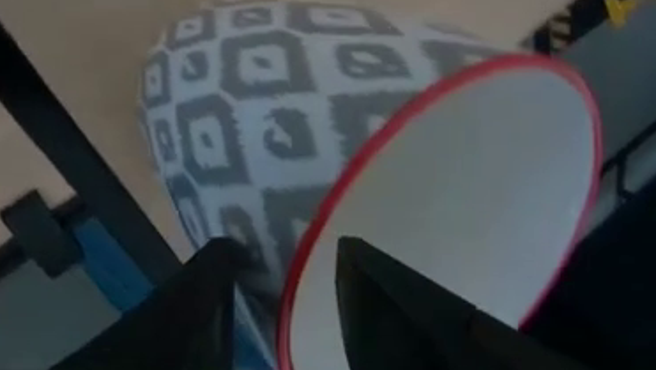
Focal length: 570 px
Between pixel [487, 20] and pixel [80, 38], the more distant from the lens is pixel [487, 20].
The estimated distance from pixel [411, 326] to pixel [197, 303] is 2.7 cm.
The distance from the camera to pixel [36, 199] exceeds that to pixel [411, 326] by 24.7 cm.
